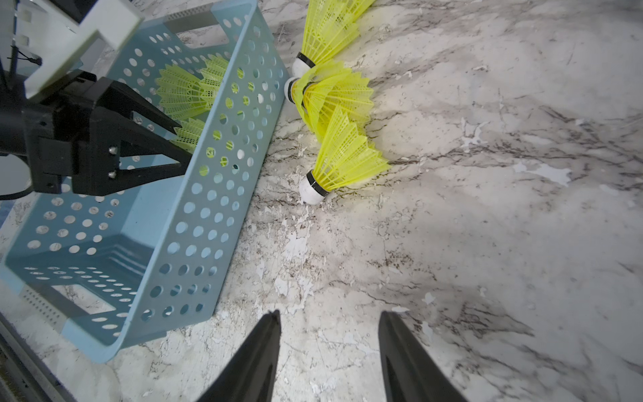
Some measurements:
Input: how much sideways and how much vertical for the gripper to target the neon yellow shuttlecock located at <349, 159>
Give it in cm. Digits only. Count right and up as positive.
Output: (1.9, 3.7)
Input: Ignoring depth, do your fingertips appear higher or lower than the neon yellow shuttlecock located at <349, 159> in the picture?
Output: lower
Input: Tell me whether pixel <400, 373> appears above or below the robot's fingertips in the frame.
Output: below
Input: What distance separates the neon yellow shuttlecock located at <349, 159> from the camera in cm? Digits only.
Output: 17.1
